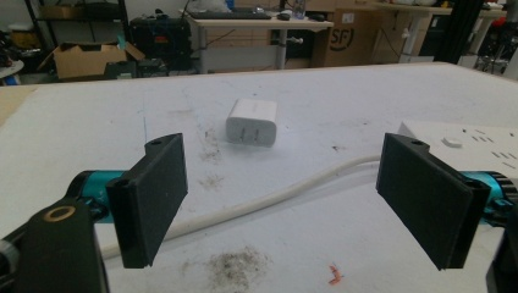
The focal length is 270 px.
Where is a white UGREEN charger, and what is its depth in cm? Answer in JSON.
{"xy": [252, 116], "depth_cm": 24.2}
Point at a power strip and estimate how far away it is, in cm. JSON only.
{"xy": [473, 148], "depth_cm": 21.3}
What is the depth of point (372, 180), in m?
0.22
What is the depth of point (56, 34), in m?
2.56
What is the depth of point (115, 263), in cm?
14.0
